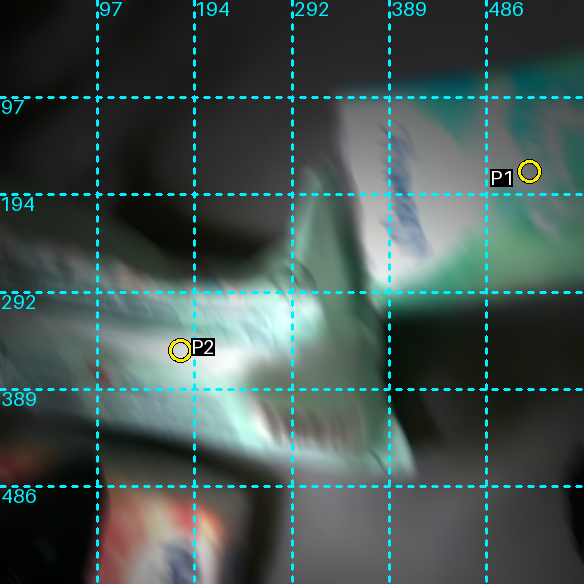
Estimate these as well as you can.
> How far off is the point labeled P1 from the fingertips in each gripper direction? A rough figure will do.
right 46 millimeters, up 45 millimeters, forward 47 millimeters
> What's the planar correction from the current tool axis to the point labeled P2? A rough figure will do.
left 35 millimeters, up 4 millimeters
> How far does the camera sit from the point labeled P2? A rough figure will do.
126 millimeters
